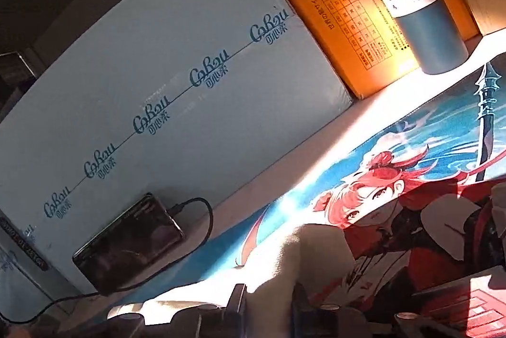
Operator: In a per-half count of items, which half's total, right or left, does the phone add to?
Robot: Left.
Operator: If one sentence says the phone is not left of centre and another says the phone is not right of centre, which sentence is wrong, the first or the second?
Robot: The first.
